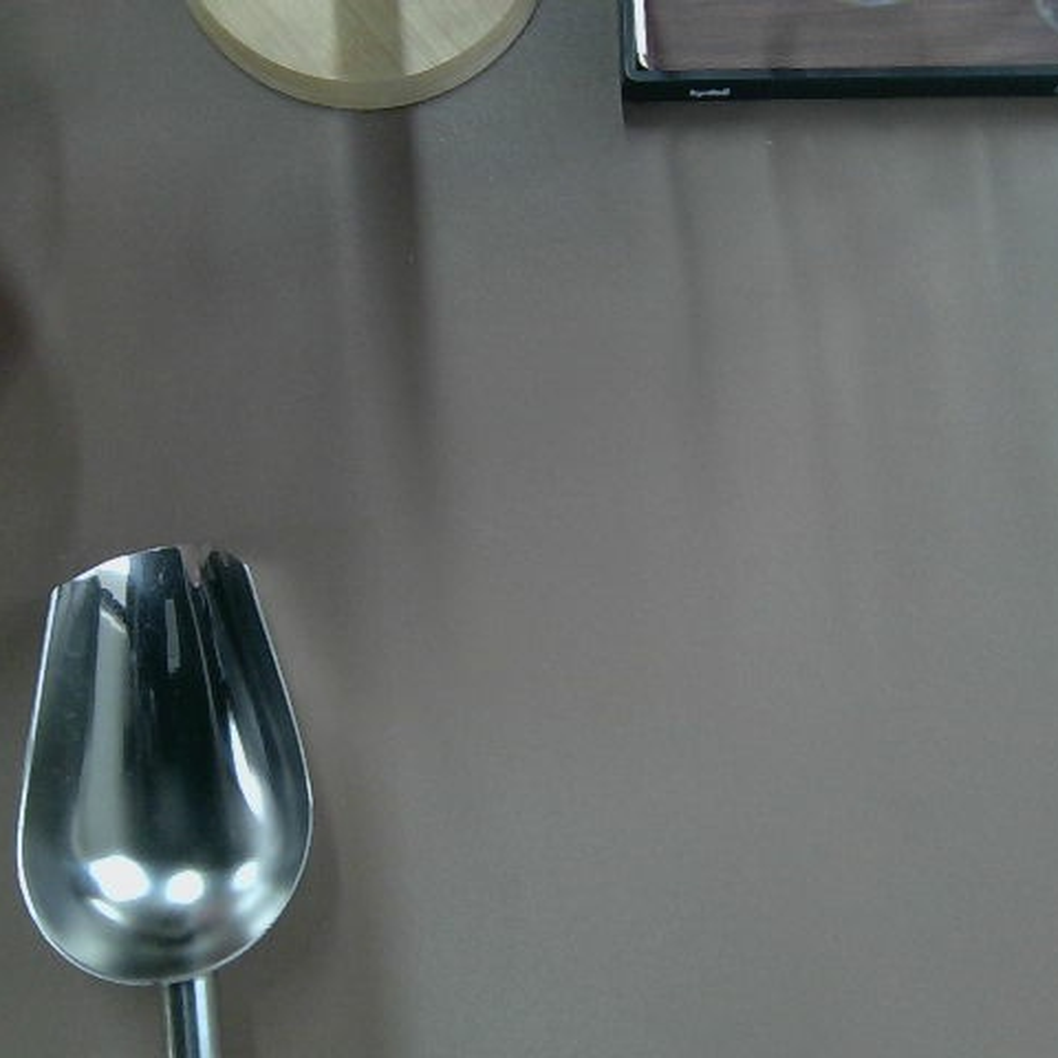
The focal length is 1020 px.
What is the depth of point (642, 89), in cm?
39.4
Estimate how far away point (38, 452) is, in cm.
38.2
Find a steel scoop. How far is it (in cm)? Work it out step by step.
Position in the image: (166, 783)
Opposite edges: (146, 982), (196, 553)
Apparent size = √((196 − 146)² + (982 − 553)²) = 432 px
Physical size ≈ 14.4 cm
Depth = focal length × physical size ÷ apparent size = 1020 × 14.4 ÷ 432 = 34.0 cm
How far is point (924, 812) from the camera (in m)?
0.387
